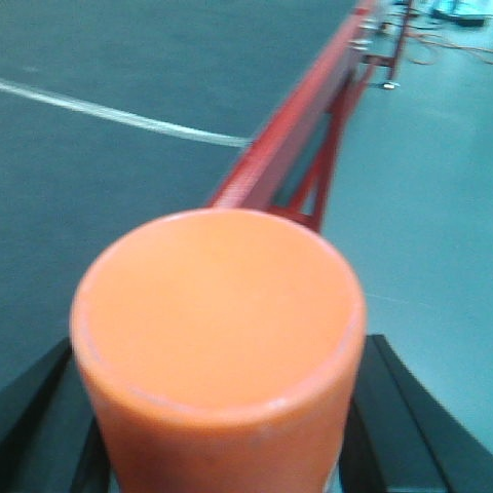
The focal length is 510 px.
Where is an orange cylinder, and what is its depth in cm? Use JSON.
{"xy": [217, 317], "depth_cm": 8.7}
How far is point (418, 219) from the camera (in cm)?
203.5
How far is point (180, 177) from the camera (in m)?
0.624
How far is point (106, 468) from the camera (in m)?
0.096
